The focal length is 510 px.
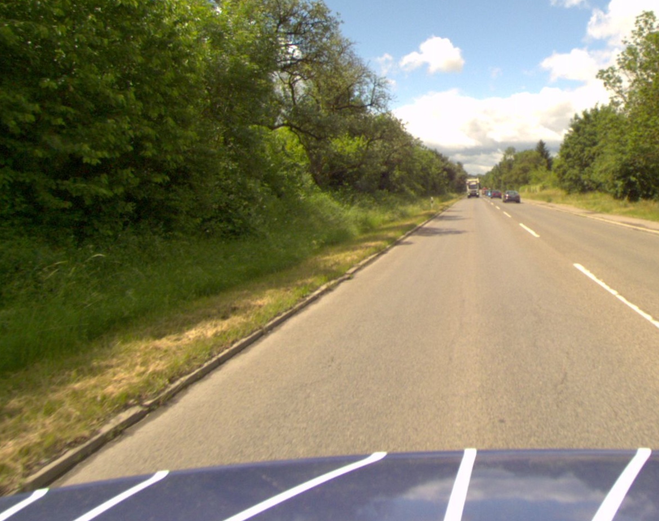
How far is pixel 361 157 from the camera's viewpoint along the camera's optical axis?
99.0 ft

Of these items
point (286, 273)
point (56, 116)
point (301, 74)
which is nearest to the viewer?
point (56, 116)

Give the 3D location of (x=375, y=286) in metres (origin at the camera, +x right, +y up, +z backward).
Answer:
(0.91, -0.47, -9.47)

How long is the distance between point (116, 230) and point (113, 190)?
773 mm

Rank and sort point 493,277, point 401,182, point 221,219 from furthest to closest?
point 401,182
point 221,219
point 493,277

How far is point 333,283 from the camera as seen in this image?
376 inches

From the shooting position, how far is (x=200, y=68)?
12300 millimetres

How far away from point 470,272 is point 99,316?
20.4 feet

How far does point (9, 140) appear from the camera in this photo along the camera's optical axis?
9.45 meters

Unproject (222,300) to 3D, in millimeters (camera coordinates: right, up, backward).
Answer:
(-1591, -613, -9466)

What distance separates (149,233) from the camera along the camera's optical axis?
12.5 meters

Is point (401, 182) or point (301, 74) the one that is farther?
point (401, 182)

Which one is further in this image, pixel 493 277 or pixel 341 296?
pixel 493 277

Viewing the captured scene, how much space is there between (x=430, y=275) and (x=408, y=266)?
133cm

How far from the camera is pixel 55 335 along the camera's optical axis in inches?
246

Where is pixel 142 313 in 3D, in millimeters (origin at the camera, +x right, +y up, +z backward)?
(-2208, -625, -7606)

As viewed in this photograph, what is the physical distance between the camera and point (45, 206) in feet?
29.8

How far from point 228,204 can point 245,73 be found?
11.5ft

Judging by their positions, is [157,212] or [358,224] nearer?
[157,212]

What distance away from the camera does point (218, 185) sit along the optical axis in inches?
609

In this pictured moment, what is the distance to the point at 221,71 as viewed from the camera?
13634mm

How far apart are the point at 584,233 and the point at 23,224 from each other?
15.5m

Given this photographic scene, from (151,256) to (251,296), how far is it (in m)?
3.00
